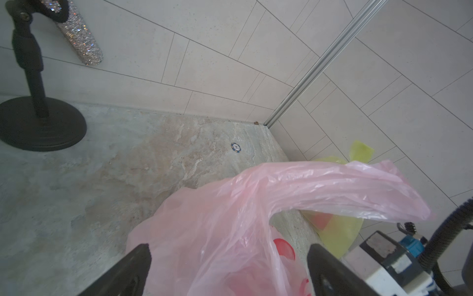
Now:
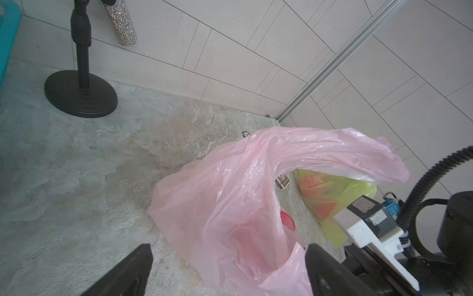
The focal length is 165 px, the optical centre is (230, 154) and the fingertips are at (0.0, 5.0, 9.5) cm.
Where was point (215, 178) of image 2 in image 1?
[197, 232]
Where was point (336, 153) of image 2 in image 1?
[341, 192]
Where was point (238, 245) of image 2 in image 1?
out of view
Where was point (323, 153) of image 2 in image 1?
[324, 192]
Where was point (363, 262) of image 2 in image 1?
out of view
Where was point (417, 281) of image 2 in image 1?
out of view
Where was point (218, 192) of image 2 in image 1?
[202, 251]
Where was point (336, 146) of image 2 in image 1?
[339, 184]
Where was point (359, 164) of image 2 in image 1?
[367, 198]
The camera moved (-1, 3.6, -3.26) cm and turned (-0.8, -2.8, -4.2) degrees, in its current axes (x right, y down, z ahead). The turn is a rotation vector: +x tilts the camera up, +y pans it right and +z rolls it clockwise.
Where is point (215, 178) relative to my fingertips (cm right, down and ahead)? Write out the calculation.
Same point in image 1: (197, 232)
Lens distortion: small
Without the rotation = (197, 232) rotated by (0.8, 2.8, 4.2) degrees = (200, 226)
Disparity in y = 226 − 178 = 48 px
Pixels from centre = 226 − 154 = 72 px
Depth = (focal length × move down − pixels from centre × move ahead) / disparity = (165 × 3.6 − 72 × (-3.26)) / 48 = (594 − (-234.72)) / 48 = 828.72 / 48 = 17.3 cm
Right of the camera = (x − centre x) × depth / focal length = (215 − 230) × 17.3 / 165 = -1.6 cm
Down from the camera = (y − centre y) × depth / focal length = (178 − 154) × 17.3 / 165 = 2.5 cm
Offset = (right, down, depth) − fingertips = (-1.6, 2.5, 17.3) − (0.0, 5.0, 9.5) = (-1.6, -2.5, 7.8) cm
Would closing now pinch that exact spot? no
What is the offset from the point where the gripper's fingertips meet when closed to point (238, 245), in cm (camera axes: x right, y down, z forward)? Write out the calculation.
Same point in image 1: out of view, so can't triangulate
Depth by eye ≈ 19.9 cm
Right of the camera ≈ 1.0 cm
Down from the camera ≈ 10.3 cm
Offset = (right, down, depth) − fingertips = (1.0, 10.3, 19.9) − (0.0, 5.0, 9.5) = (1.0, 5.3, 10.4) cm
Would closing now pinch that exact spot? no
